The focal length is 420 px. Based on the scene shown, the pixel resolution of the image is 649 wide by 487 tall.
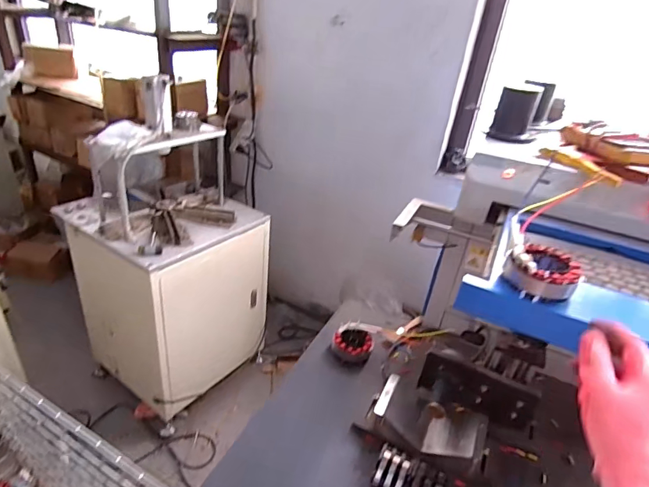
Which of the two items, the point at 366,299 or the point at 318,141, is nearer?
the point at 366,299

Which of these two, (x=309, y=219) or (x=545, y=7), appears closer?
(x=545, y=7)

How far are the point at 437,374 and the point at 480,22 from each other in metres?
1.18

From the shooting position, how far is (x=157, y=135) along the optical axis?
129.5 cm

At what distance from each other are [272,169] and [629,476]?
183.3 centimetres

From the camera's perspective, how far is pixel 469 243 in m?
0.91

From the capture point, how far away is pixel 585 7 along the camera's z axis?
1.37 metres

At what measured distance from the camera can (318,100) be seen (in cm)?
183.2

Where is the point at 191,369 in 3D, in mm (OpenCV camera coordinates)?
(-493, 461, 1502)

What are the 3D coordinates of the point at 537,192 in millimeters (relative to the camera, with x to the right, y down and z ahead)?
(371, -88, 779)

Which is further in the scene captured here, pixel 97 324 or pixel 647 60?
pixel 97 324

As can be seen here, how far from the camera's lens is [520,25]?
1.43m

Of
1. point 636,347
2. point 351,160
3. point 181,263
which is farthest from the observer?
point 351,160

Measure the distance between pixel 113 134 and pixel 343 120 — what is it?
0.98 m

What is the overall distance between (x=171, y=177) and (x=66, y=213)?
0.52 metres

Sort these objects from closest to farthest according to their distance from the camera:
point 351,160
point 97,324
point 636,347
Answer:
point 636,347 < point 97,324 < point 351,160

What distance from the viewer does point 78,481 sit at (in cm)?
79.1

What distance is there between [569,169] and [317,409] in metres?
0.61

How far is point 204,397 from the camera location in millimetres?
1636

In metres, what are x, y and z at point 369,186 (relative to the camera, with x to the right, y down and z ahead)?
(0.196, -0.257, 1.950)

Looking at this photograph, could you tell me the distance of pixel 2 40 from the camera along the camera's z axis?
2.13m

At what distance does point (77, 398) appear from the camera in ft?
5.42

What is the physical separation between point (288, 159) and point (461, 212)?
128.6cm
